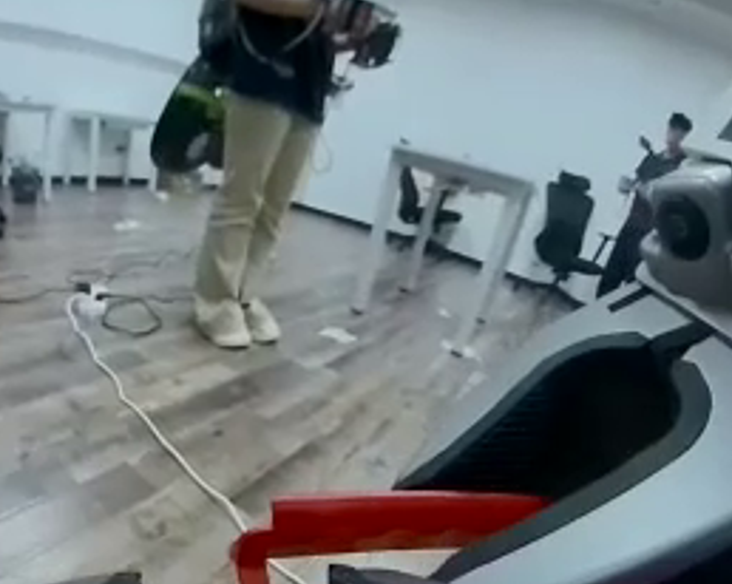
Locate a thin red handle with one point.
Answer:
[361,523]

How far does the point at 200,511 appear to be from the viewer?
668 mm

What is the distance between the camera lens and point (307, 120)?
1291 millimetres

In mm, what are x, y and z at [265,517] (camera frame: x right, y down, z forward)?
(-171, 421, 716)

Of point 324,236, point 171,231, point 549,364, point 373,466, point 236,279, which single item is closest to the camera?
point 549,364

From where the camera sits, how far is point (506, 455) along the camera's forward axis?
0.136 meters

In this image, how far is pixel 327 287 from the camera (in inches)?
92.20

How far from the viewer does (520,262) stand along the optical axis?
451.9cm

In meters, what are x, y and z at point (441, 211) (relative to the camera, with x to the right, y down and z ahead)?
(0.792, -0.844, 4.675)

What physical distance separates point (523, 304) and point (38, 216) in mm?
3634

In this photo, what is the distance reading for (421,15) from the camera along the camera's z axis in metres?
4.524

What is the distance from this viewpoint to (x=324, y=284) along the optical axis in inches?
94.15

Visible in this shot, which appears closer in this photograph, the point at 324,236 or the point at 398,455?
the point at 398,455

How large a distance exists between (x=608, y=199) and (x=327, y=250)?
2.812 metres

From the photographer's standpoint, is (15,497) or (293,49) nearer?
(15,497)

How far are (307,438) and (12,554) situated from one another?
701 mm

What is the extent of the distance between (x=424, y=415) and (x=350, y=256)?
2.109 metres

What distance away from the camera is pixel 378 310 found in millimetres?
2219
